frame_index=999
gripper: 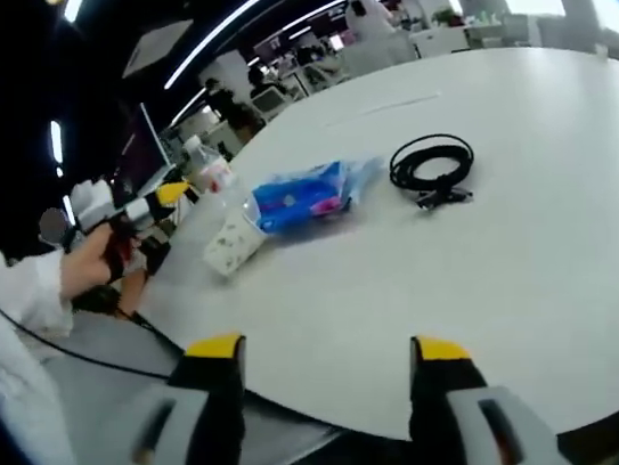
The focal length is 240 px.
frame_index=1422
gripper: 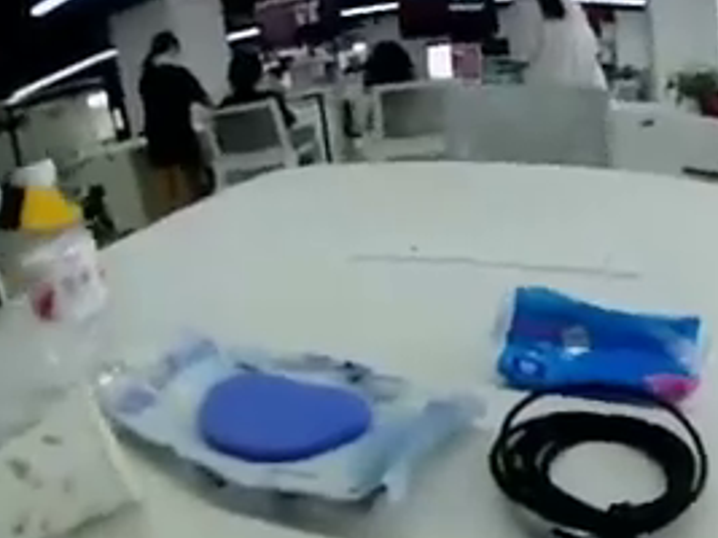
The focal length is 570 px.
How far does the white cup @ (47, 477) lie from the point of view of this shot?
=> It's about 21.8 centimetres away.
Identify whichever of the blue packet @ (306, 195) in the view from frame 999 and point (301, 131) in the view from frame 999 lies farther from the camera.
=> point (301, 131) in the view from frame 999
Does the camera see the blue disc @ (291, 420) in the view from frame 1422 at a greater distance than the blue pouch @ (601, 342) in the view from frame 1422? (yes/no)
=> No
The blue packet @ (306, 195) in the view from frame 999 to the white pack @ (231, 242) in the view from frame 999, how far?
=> Just about 11.4 centimetres.
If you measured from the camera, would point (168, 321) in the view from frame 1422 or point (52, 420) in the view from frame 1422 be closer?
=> Pretty sure it's point (52, 420) in the view from frame 1422.
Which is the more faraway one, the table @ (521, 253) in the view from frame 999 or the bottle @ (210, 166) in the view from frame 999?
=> The bottle, by depth.
